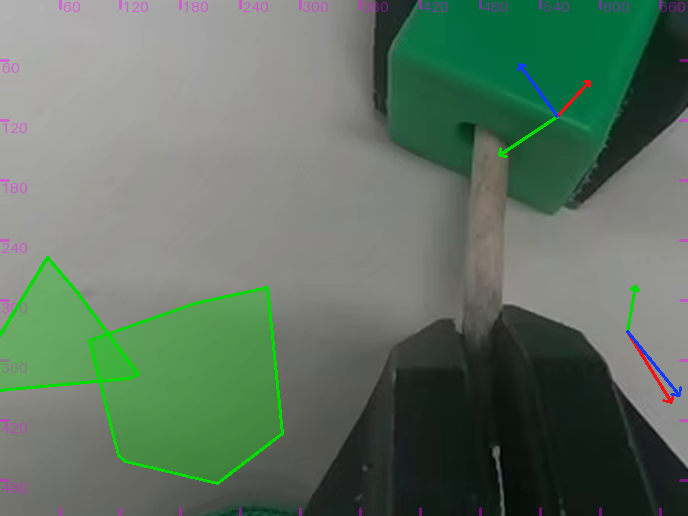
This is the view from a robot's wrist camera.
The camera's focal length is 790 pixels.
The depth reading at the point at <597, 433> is 6.6 cm.
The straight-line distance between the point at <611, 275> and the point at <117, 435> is 7.4 cm.
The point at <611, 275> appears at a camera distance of 11.4 cm.
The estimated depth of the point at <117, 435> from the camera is 10.9 cm.
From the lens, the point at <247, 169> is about 12.2 cm away.
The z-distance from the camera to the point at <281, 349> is 11.1 cm.
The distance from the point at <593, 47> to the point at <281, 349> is 5.8 cm.
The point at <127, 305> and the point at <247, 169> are 2.7 cm apart.
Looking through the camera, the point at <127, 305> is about 11.5 cm away.
